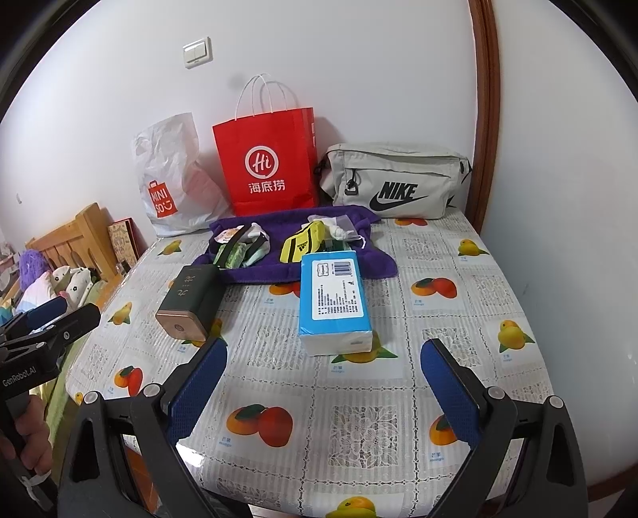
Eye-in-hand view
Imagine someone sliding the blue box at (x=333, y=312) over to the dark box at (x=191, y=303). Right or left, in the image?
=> left
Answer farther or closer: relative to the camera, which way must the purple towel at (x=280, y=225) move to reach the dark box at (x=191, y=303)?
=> closer
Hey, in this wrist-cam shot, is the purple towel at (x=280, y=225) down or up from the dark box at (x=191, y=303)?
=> up
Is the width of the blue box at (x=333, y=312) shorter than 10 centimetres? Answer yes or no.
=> yes
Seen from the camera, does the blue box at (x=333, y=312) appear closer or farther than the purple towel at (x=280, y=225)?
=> closer
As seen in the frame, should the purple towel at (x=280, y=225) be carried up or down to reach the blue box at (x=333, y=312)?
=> down
